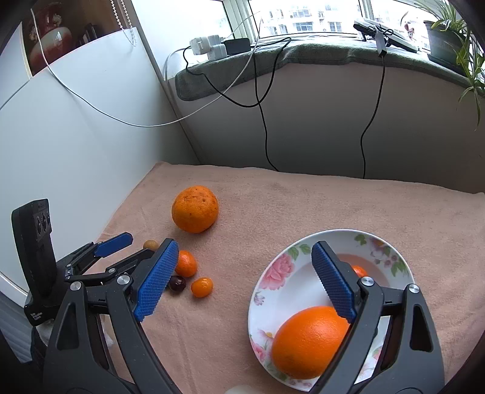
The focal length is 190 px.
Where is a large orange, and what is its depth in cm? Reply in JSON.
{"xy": [196, 207], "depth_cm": 25.2}
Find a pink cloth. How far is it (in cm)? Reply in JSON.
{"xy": [199, 339], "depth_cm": 16.3}
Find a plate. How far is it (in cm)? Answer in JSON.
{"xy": [288, 286], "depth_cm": 17.7}
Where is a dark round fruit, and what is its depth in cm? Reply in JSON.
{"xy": [177, 283], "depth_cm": 21.1}
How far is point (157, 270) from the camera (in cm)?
8.1
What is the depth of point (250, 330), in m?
0.14
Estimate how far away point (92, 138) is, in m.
0.28
